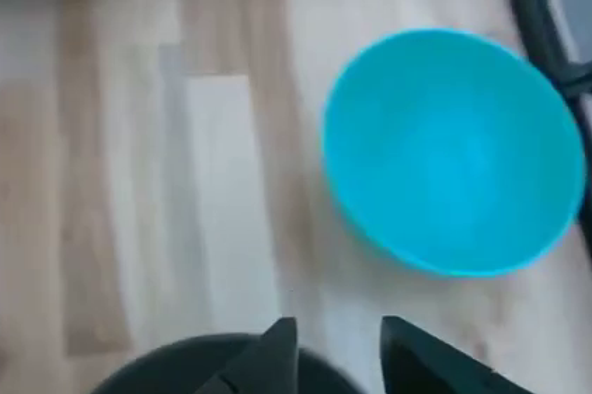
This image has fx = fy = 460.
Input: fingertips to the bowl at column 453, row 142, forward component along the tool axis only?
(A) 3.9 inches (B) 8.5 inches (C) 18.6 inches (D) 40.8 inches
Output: (B)
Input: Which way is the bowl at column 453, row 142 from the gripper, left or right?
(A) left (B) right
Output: (B)
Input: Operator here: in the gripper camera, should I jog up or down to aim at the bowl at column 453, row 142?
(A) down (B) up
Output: (B)
